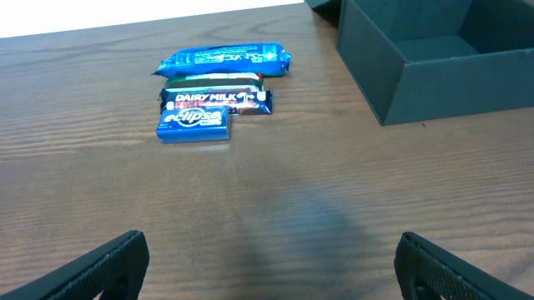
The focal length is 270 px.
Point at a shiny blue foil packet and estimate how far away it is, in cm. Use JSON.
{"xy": [264, 58], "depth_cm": 35.1}
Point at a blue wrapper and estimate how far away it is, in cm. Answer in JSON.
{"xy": [195, 124], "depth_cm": 29.7}
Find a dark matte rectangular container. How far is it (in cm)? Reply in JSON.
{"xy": [432, 73], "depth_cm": 25.9}
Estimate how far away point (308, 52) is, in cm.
42.6
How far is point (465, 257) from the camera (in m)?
0.209
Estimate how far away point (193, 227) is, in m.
0.239
